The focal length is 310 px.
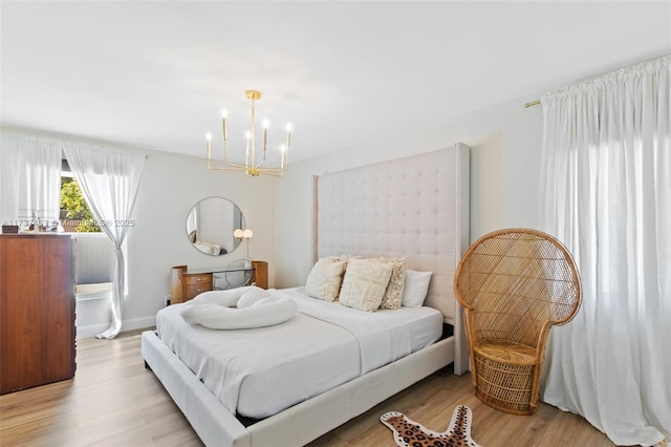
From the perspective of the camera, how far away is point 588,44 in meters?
1.83

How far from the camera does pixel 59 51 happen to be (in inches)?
73.7

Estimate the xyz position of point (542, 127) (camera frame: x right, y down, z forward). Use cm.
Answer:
(166, -77, 247)

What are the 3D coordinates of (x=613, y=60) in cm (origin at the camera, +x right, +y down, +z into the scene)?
(182, -106, 201)

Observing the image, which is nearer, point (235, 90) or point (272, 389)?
point (272, 389)

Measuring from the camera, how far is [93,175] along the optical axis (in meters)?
3.69

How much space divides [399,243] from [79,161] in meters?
3.80

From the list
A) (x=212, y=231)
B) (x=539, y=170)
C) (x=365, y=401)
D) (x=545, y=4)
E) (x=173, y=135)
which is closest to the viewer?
(x=545, y=4)

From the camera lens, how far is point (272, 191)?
5387mm

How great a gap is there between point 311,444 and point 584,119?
286 centimetres

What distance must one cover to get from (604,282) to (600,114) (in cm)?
117

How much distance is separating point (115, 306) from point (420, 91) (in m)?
4.16

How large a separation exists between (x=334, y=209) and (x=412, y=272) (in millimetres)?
1446

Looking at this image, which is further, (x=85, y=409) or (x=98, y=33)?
(x=85, y=409)

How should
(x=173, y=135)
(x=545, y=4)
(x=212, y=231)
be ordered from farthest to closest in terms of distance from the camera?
(x=212, y=231)
(x=173, y=135)
(x=545, y=4)

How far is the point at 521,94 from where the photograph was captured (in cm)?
254

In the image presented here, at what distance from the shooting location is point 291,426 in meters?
1.66

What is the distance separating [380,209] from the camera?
3531mm

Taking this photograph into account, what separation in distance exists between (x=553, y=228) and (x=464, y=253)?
2.31 ft

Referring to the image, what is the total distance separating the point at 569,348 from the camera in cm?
221

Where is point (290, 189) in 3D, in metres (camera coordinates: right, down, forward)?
(-0.73, -0.56, 5.04)

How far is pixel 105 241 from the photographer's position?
3893mm
